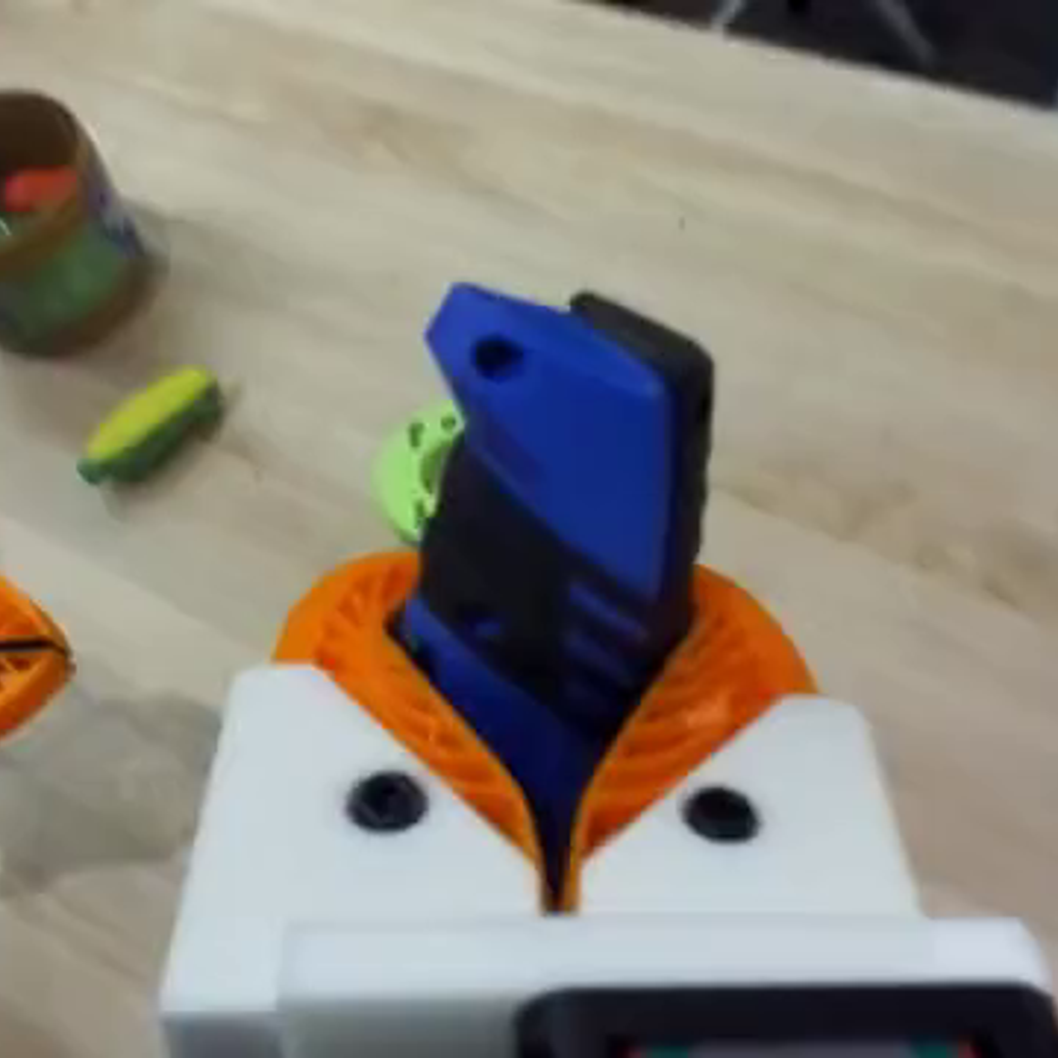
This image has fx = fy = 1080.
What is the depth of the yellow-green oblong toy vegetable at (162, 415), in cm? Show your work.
True size ~ 9.2 cm
Edges: (87, 477), (212, 375)
Size in the image = sqrt((212 - 87)**2 + (477 - 375)**2) = 161 px
Distance = focal length * true size / size in the image = 1080 * 9.2 / 161 = 61.7 cm
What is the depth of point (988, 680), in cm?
50.8
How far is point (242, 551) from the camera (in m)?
0.606
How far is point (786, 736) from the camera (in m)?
0.143
